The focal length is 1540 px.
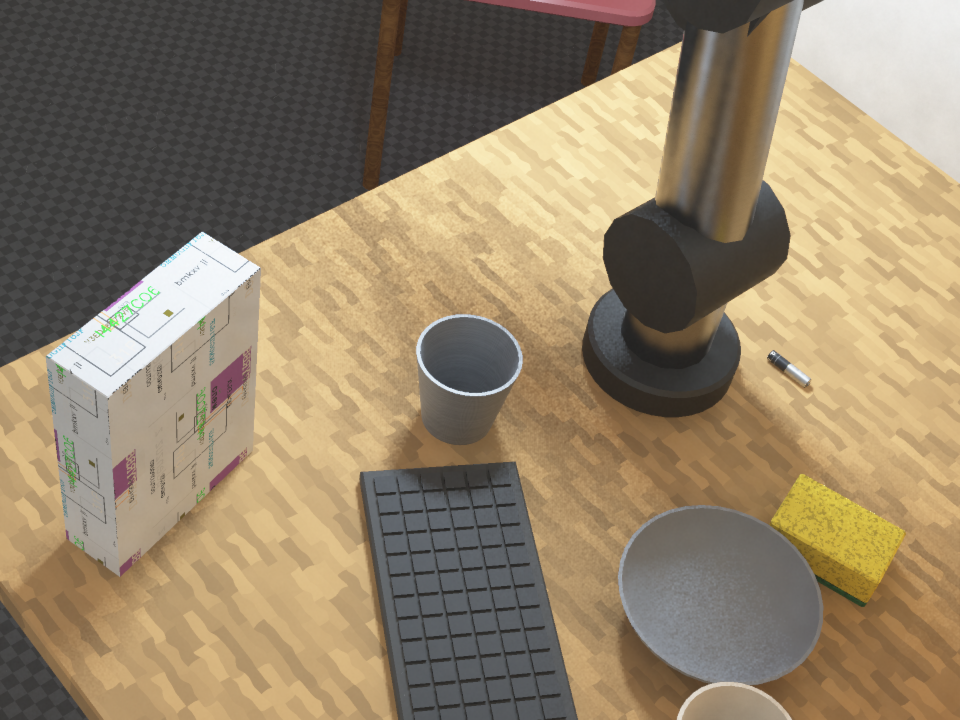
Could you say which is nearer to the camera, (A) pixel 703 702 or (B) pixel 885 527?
(A) pixel 703 702

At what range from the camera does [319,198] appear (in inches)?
105.56

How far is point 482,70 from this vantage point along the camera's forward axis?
297.0 cm

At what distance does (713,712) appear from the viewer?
1.072 meters

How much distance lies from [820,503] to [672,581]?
0.462 feet

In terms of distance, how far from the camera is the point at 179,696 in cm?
111.0

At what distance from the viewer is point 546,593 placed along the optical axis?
1194 millimetres

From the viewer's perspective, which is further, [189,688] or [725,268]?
[725,268]

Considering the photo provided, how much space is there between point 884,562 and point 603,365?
11.29 inches

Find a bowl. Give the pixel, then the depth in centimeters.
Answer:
[720, 595], 122.7 centimeters

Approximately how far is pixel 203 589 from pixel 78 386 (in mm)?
226

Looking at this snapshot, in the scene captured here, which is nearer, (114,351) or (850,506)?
(114,351)

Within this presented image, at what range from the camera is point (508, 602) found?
1180 mm

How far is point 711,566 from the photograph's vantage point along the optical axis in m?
1.242

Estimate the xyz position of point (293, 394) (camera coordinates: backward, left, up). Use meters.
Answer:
(-1.303, 0.158, -0.029)

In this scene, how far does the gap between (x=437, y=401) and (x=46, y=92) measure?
176.3cm

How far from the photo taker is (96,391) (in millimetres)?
1006

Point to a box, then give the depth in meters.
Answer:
[156,400], 1.064 meters

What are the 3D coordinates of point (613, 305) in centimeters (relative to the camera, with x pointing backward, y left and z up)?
(-137.4, -11.9, 4.9)
